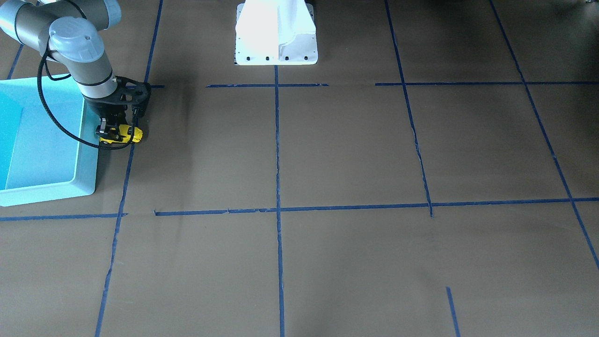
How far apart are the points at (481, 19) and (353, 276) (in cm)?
101.5
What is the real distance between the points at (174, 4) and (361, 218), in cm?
95.9
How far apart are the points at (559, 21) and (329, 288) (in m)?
1.27
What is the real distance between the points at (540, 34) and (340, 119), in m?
0.81
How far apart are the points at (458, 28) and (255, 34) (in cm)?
70.7
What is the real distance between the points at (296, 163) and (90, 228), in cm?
53.6
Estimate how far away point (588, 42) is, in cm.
112.9
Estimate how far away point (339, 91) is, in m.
0.99
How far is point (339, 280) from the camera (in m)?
0.77
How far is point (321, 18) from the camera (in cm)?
111.7
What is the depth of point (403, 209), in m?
0.85
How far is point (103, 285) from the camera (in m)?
0.74
